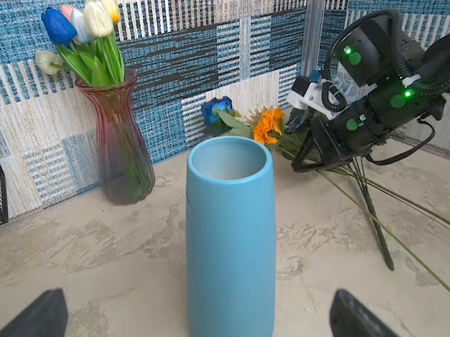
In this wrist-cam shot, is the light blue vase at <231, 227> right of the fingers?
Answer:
Yep
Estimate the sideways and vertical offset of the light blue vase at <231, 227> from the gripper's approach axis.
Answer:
Right: 3.0 cm, down: 6.3 cm
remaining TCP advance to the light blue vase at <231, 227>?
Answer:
About 10.5 cm
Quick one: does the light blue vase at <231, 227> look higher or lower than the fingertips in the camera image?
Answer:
Higher
